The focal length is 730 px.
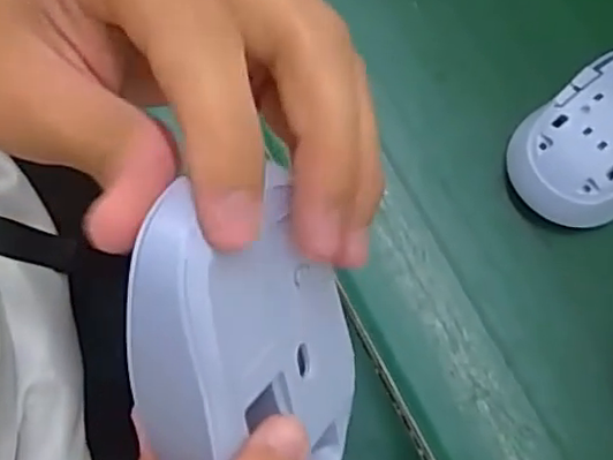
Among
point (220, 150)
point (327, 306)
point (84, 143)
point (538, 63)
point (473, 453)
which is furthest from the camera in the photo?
point (538, 63)

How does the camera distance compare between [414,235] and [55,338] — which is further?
[55,338]

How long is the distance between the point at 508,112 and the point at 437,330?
0.404ft

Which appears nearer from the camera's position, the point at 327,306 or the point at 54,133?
the point at 54,133

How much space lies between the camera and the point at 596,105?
1.094 ft

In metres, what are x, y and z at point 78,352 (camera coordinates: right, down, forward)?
(-0.137, 0.074, 0.446)

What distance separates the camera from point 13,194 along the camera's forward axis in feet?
1.520

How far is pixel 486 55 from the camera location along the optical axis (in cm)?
38.9

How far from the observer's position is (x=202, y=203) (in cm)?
14.6

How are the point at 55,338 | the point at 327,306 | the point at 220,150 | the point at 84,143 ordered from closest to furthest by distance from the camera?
1. the point at 220,150
2. the point at 84,143
3. the point at 327,306
4. the point at 55,338

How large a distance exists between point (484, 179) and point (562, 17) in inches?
4.14

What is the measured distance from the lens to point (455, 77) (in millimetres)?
384

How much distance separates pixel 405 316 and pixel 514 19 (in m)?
0.177

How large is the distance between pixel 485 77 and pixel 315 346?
0.804 ft

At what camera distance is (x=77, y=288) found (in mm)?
455

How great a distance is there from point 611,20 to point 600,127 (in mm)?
89

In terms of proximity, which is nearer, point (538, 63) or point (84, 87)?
point (84, 87)

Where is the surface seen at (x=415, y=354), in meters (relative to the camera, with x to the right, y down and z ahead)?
(0.051, 0.058, 0.337)

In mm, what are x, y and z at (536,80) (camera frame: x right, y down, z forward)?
(121, -79, 379)

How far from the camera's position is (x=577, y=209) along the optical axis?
0.331 m

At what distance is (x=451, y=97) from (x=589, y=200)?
0.310 feet

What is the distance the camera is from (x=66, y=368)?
43.8cm

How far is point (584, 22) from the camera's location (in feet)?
1.273
